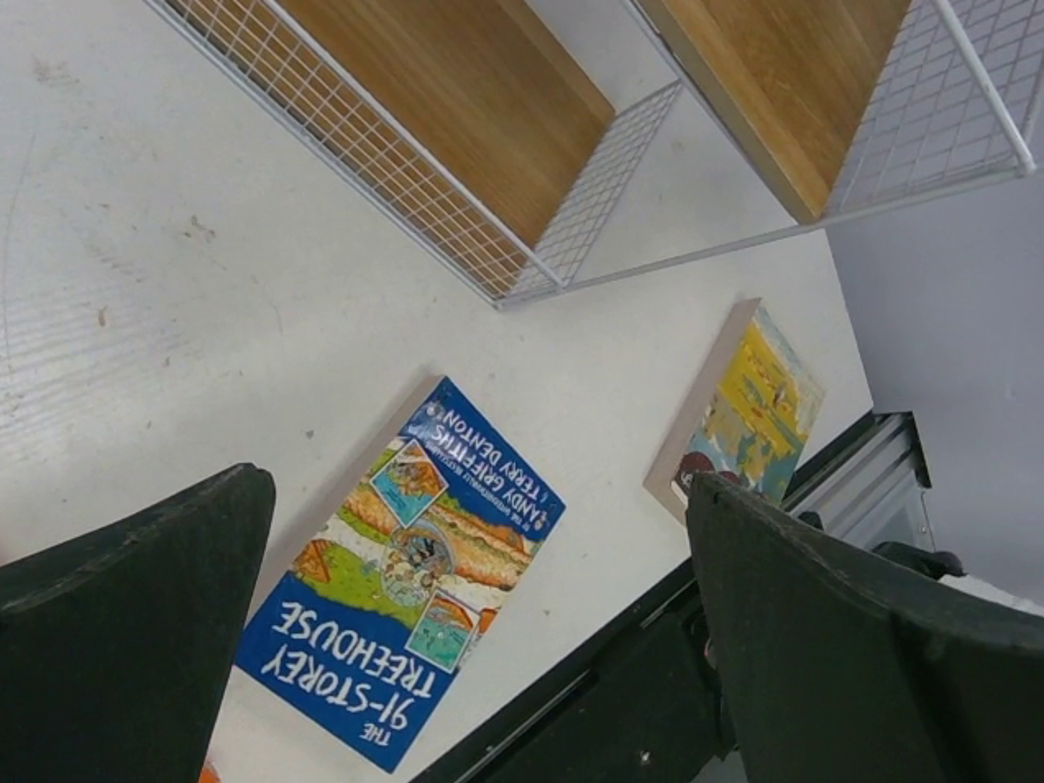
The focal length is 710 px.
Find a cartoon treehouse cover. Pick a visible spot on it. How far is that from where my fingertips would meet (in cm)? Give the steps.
Where the fingertips would meet: pixel (475, 483), depth ≈ 14.9 cm
Cartoon treehouse cover: pixel (371, 622), depth ≈ 40.2 cm
Forward = object depth − fingertip depth = 40.2 − 14.9 = 25.3 cm
Right of the fingertips ≈ -6.7 cm
Down from the fingertips ≈ 10.8 cm
Straight-line distance = √(forward² + right² + down²) = √(25.3² + (-6.7)² + 10.8²) = 28.3 cm
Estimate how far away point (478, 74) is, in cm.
47.8
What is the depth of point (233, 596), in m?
0.131
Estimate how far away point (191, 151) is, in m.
0.384
